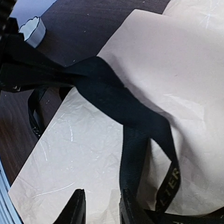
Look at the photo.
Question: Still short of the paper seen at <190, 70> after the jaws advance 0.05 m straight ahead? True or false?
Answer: True.

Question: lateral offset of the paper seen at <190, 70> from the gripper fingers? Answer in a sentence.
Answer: It comes to 0.079 m to the right.

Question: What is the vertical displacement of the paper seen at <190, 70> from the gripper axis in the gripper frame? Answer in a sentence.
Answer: Go 0.071 m up.

